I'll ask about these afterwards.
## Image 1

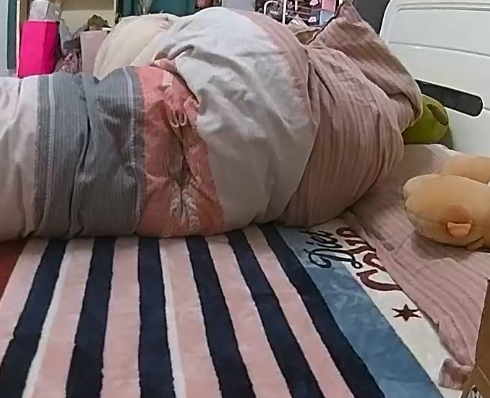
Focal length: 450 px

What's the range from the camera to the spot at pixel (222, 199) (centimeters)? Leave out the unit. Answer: 65.0
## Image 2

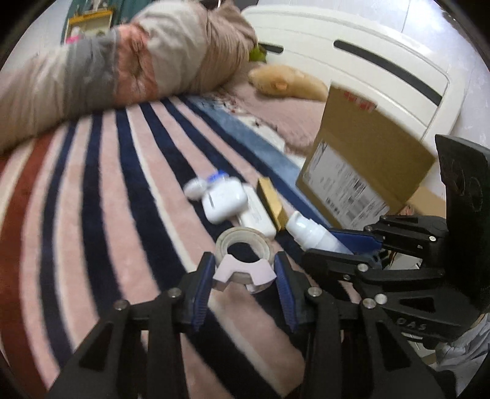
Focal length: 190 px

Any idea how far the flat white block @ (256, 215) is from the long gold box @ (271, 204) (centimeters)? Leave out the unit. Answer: 3.2
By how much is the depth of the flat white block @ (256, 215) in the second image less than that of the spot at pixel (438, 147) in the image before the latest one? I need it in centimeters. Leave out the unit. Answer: 69.5
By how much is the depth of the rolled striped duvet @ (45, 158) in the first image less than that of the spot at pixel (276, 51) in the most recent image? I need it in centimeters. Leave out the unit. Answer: 20.8
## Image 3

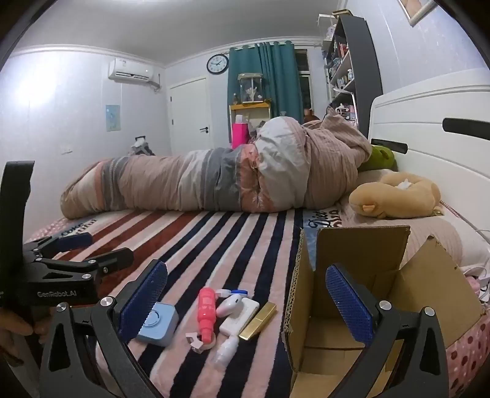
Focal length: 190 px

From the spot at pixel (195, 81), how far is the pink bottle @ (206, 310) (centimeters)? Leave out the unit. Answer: 357.7
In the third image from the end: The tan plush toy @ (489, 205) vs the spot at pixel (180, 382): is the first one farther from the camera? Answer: yes
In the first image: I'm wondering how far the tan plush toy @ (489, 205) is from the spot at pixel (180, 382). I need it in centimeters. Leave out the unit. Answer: 46.7
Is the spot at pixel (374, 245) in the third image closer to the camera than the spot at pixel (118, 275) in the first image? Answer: yes
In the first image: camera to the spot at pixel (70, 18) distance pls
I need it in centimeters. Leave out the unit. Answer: 252.1
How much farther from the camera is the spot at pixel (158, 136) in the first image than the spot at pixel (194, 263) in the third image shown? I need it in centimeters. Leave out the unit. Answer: 17.2
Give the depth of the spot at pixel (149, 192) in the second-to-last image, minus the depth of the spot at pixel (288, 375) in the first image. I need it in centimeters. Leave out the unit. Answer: -18.6
